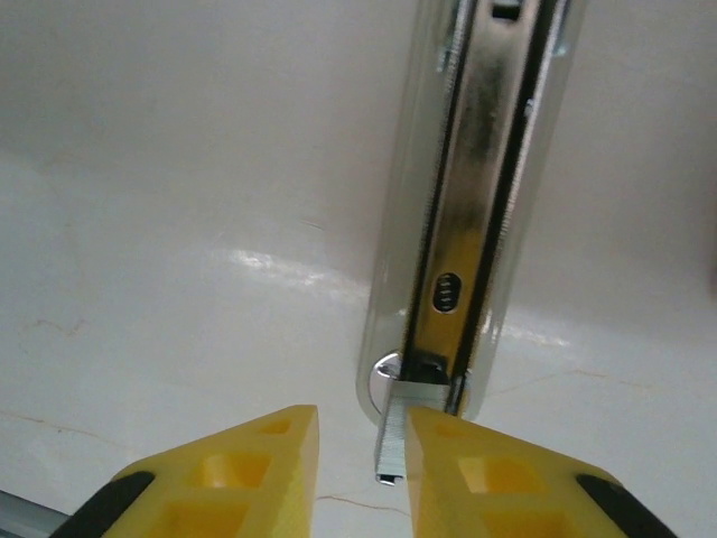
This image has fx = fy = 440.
[request] For the log: distance between the point at [156, 101] and the slim stapler seen at [471, 202]?
[reply] Estimated: 8.9 centimeters.
[request] Would you say the slim stapler seen at [471, 202] sits under 11 centimeters away from the camera?
[reply] Yes.
[request] How much distance separates the camera from the point at [384, 94]?
[reply] Roughly 10.5 centimeters.
[request] Give me the depth of the point at [139, 159].
[reply] 12.5 centimeters, roughly.
[request] What distance separates the point at [340, 39] from the camera?
[reply] 10.2 centimeters or so.
